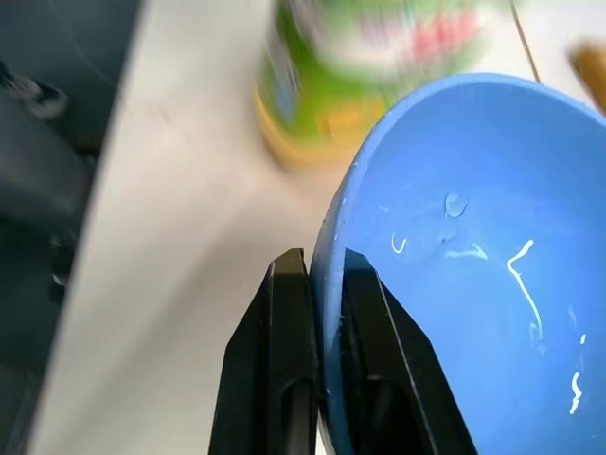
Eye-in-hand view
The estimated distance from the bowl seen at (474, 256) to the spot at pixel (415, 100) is 84 millimeters.
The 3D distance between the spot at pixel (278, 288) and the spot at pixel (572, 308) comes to 141 millimeters.
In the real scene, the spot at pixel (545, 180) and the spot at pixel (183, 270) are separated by 178 millimeters, point to point.
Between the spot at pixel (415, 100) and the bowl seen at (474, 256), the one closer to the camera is the spot at pixel (415, 100).
